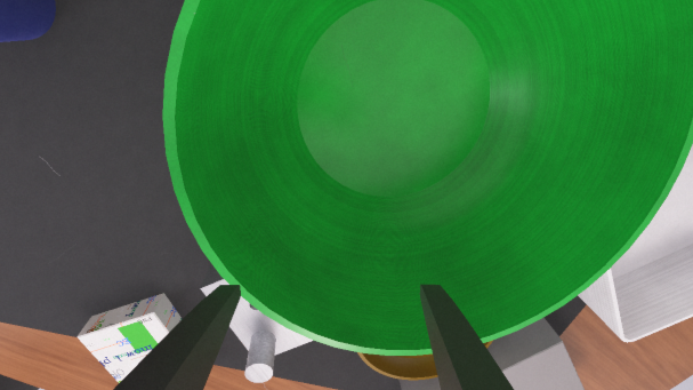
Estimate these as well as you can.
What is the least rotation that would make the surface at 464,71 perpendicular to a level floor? 90°
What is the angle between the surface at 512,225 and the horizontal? 70°
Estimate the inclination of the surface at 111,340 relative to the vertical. 90°
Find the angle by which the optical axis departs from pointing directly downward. 25°
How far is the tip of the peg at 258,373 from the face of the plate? 2.8 cm
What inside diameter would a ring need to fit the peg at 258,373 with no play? 1.8 cm
